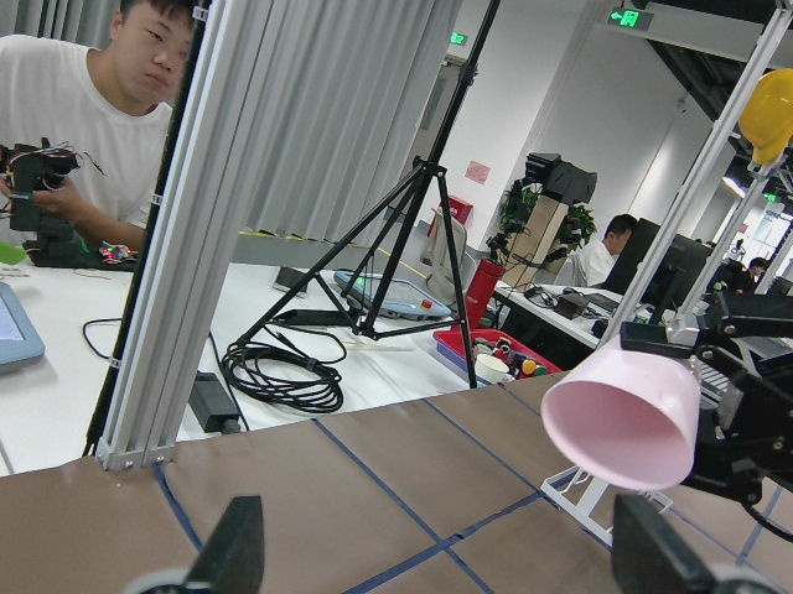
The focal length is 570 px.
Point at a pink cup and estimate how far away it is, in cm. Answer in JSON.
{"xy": [621, 415], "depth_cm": 37.6}
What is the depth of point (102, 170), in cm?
133.0
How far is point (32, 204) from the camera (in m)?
1.039
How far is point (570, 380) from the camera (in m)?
0.364
